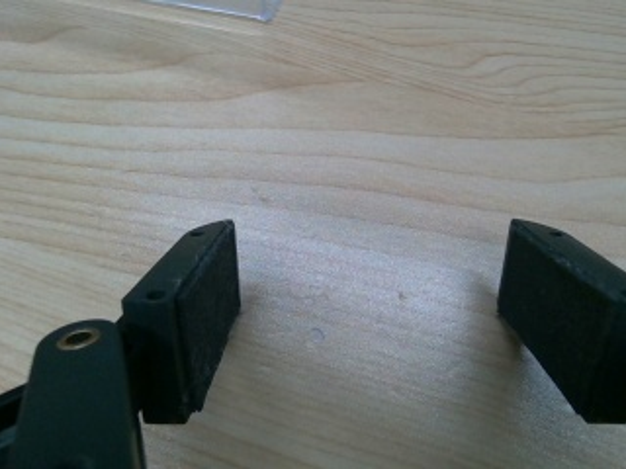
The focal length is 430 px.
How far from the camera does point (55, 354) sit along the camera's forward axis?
0.06m

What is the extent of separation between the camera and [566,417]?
0.10 m

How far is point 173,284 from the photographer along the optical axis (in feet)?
0.23

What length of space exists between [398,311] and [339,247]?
2.4 cm

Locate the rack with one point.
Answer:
(223, 6)

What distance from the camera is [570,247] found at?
77 mm

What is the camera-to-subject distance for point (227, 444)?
0.318 feet

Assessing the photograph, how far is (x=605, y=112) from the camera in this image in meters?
0.14

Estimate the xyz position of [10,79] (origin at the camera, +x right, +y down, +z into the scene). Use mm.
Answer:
(-106, -55, 155)

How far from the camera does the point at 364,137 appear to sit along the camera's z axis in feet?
0.45

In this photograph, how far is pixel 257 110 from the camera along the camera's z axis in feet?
0.47

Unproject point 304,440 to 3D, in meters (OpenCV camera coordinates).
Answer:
(-0.002, 0.047, 0.097)

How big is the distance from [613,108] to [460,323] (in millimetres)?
99

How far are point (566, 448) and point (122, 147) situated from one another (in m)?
0.15

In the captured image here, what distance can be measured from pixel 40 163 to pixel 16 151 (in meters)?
0.01

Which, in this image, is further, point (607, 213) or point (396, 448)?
point (607, 213)

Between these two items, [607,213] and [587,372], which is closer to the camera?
[587,372]
